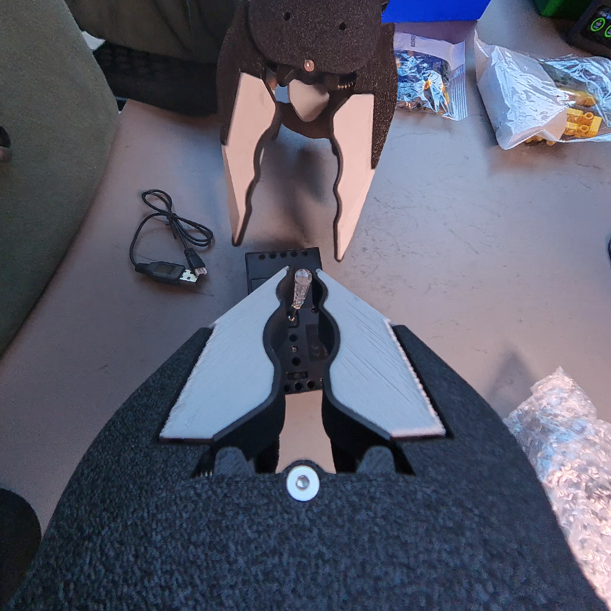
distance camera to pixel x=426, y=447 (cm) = 6.2
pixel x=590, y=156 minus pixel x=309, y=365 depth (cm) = 10.9
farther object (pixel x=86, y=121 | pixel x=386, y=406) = pixel x=86, y=121
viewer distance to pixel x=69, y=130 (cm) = 21.2
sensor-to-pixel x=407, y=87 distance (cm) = 30.3
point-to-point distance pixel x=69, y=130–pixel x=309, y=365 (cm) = 25.0
